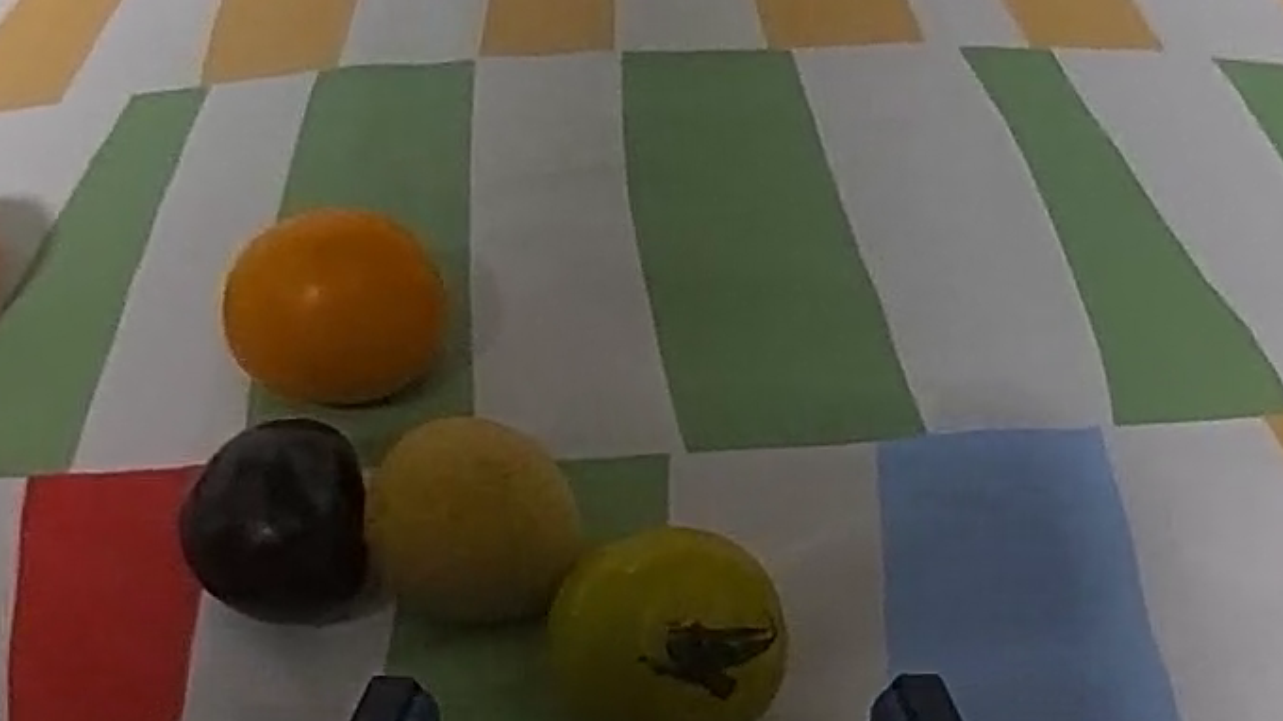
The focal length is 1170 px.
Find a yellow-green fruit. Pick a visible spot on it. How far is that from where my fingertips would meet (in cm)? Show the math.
Where the fingertips would meet: at (663, 714), depth ≈ 12.9 cm
Yellow-green fruit: at (472, 529), depth ≈ 14.6 cm
Ahead = object depth − fingertip depth = 14.6 − 12.9 = 1.7 cm
Right of the fingertips ≈ -2.4 cm
Down from the fingertips ≈ -1.9 cm
Distance = √(ahead² + right² + down²) = √(1.7² + (-2.4)² + (-1.9)²) = 3.5 cm
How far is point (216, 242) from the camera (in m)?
0.213
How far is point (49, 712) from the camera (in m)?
0.146
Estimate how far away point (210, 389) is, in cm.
18.7
